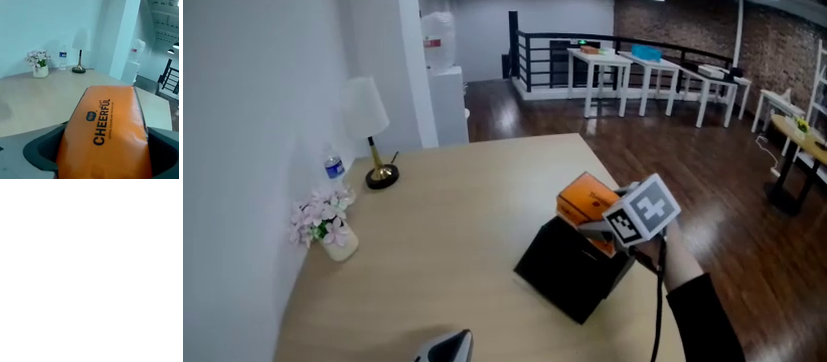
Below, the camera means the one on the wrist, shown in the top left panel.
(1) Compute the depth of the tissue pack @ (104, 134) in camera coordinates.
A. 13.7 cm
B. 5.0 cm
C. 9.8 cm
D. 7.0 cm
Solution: D. 7.0 cm
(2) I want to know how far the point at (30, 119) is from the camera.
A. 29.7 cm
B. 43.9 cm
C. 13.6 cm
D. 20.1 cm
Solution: A. 29.7 cm
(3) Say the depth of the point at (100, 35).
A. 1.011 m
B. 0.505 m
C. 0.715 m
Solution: A. 1.011 m
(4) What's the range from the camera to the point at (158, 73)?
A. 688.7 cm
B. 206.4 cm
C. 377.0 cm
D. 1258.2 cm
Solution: C. 377.0 cm
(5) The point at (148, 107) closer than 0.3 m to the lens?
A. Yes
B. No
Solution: B. No
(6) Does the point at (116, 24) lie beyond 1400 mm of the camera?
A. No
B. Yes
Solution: A. No
